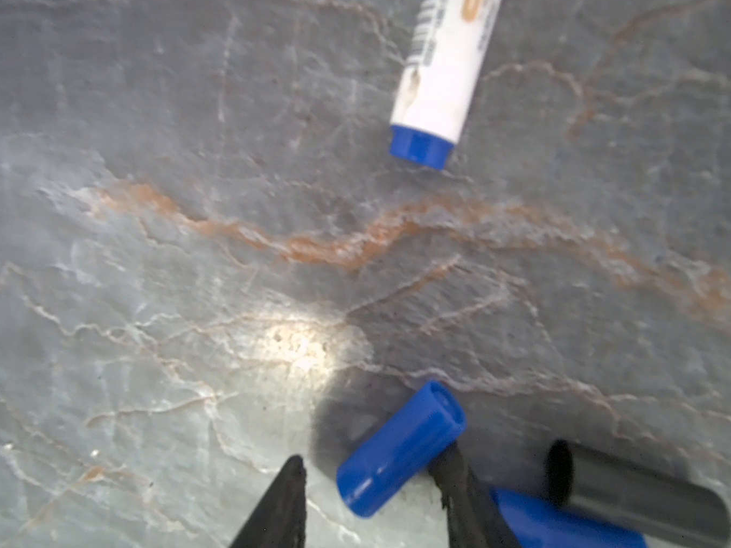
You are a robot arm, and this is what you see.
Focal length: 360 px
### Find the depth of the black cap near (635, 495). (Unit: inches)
3.0 in

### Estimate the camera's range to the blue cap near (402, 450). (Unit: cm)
8.8 cm

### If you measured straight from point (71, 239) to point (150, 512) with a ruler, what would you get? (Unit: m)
0.083 m

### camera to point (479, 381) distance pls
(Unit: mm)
90 mm

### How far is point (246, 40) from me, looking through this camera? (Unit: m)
0.083 m

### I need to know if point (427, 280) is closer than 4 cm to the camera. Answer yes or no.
no

